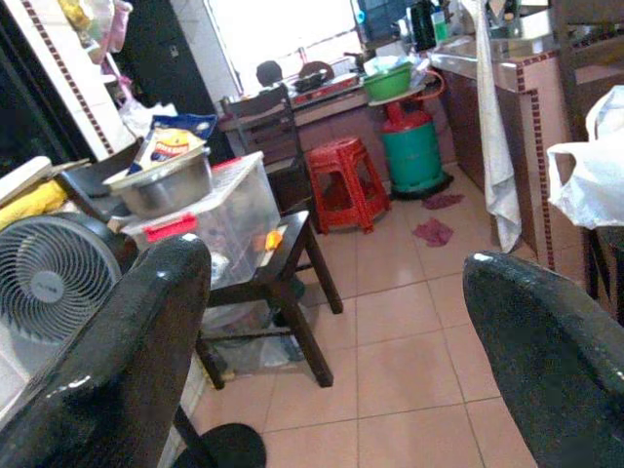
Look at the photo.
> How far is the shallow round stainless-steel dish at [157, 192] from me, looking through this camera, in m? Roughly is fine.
The shallow round stainless-steel dish at [157, 192] has a depth from the camera of 0.90 m.
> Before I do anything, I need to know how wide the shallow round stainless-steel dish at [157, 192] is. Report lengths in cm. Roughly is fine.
The shallow round stainless-steel dish at [157, 192] is roughly 11 cm across.
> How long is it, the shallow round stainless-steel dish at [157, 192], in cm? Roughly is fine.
The span of the shallow round stainless-steel dish at [157, 192] along its longest direction is 21 cm.
